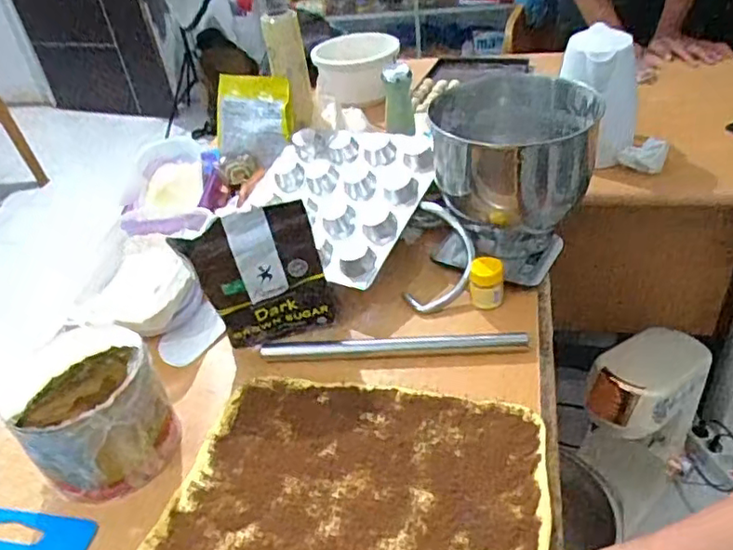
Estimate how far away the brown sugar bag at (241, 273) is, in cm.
80.0
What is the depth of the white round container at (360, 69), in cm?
148.1
